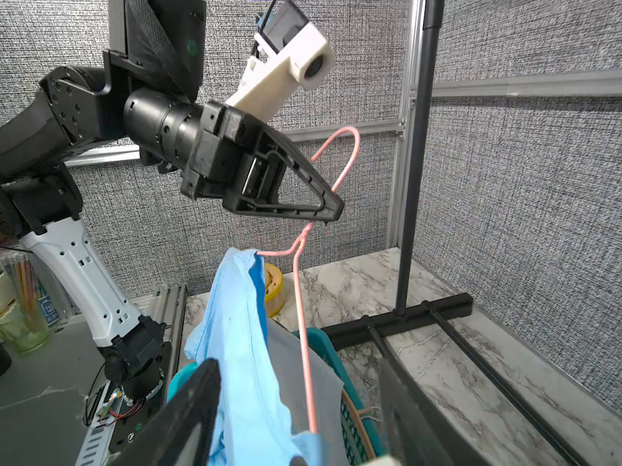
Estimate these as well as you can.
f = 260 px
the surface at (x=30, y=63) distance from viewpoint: 50 cm
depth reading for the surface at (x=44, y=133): 26 cm
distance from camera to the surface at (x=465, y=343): 57 cm
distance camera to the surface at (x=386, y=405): 9 cm
